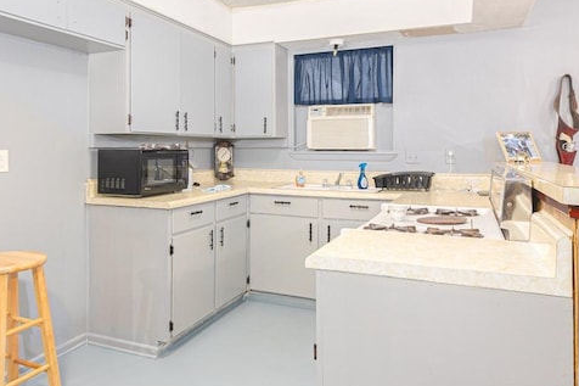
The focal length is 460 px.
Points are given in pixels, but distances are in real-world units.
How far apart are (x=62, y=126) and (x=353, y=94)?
235 centimetres

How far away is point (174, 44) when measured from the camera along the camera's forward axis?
316cm

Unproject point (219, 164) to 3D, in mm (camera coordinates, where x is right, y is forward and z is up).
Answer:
(-652, 4186, 262)

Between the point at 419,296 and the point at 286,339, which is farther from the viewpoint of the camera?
the point at 286,339

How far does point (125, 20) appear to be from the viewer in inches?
106

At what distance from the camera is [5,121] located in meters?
2.28

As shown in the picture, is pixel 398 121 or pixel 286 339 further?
pixel 398 121

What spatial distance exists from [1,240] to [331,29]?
9.17 ft

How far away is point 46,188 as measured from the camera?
2.57 m

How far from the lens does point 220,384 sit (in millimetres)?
2457

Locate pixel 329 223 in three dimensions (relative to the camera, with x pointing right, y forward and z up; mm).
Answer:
(296, 3507, -227)

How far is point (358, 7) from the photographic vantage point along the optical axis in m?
3.60

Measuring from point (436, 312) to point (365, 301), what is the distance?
0.55 feet

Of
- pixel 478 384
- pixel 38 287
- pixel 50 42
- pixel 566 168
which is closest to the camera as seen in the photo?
pixel 478 384

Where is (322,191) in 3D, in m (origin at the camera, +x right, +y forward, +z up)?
(0.25, 3.54, 0.01)

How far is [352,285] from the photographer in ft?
3.95

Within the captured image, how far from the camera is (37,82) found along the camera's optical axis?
2438 mm

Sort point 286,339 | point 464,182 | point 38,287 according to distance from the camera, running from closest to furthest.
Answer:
point 38,287, point 286,339, point 464,182

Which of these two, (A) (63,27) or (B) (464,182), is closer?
(A) (63,27)

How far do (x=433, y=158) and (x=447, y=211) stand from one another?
53.6 inches

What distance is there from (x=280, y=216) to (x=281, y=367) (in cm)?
128

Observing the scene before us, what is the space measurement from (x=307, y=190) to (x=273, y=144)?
776mm

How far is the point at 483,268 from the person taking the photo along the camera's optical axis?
1.11 m
